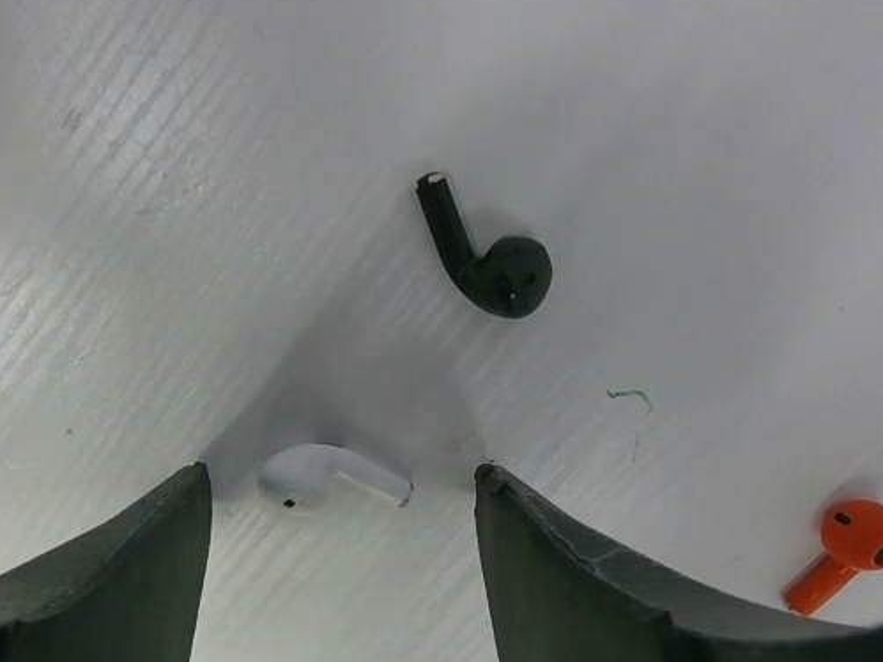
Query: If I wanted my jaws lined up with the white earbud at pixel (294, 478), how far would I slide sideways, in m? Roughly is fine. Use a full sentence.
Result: With respect to the gripper tips, the lateral displacement of the white earbud at pixel (294, 478) is 0.01 m to the left.
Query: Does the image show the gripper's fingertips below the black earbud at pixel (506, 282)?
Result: Yes.
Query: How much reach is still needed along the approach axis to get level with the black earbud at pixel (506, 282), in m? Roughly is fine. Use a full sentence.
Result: The along-axis distance from the fingertips to the black earbud at pixel (506, 282) works out to 0.02 m.
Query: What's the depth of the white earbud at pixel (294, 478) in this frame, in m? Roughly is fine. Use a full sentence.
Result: The depth of the white earbud at pixel (294, 478) is 0.15 m.
